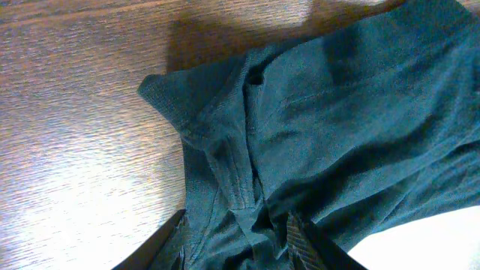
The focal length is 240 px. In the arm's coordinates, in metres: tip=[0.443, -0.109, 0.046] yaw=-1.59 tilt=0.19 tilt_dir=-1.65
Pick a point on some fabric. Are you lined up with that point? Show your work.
Fabric: pixel (325, 123)
Where the gripper would land: (224, 162)
Offset right in the image ≈ 0.061 m
Offset up in the image ≈ 0.017 m
Image right, in the arm's axes = (cos(yaw), sin(yaw)) = (cos(-1.59), sin(-1.59)) = (-0.019, -1.000)
Image up, in the arm's axes = (-sin(yaw), cos(yaw)) = (1.000, -0.019)
Move = offset right × image right + offset up × image up = 0.061 × (-0.019, -1.000) + 0.017 × (1.000, -0.019) = (0.016, -0.061) m
Goal = tip + move = (0.443, -0.109) + (0.016, -0.061) = (0.459, -0.170) m
Length of the move = √(0.016² + (-0.061)²) = 0.063 m
Lined up (within 0.02 m)? 0.063 ≥ 0.02, so no
